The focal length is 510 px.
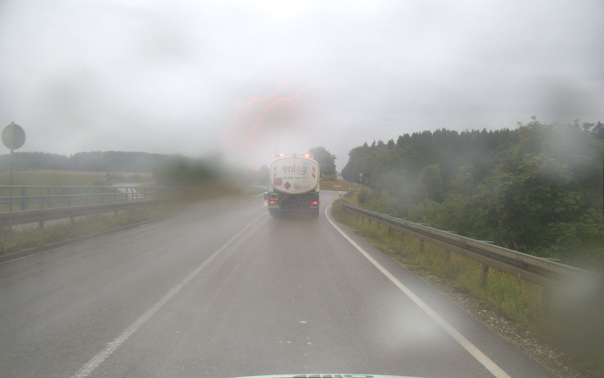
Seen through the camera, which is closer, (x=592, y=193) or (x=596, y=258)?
(x=596, y=258)

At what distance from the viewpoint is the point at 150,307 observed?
6.27 m

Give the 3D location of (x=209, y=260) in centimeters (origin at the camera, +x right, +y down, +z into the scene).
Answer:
(-201, 145, 1046)

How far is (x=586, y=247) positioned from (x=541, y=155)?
2.64m

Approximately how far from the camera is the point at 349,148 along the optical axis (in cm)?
2380

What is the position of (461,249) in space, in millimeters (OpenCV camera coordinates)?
(2595, 1016, 8504)

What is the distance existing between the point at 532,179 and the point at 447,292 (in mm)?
7972

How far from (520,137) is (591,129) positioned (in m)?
1.92

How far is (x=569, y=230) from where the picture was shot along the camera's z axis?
1378cm

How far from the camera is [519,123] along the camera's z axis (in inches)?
629

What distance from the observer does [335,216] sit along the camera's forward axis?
78.6 feet

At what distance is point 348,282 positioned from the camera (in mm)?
8272

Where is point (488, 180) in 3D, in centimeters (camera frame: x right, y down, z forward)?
(582, -18, 1626)

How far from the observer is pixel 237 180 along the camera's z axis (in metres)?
23.9

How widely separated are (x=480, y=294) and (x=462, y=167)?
9.55 meters

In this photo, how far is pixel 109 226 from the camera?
1659cm

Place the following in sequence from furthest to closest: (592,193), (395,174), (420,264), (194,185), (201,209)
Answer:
1. (194,185)
2. (395,174)
3. (201,209)
4. (592,193)
5. (420,264)

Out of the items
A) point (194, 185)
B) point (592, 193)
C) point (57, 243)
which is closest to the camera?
point (57, 243)

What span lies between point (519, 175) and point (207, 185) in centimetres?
6235

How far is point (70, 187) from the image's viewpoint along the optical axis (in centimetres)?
2349

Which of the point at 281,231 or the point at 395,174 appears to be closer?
the point at 281,231

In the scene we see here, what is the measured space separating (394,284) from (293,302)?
206 cm

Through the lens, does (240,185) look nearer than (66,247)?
No
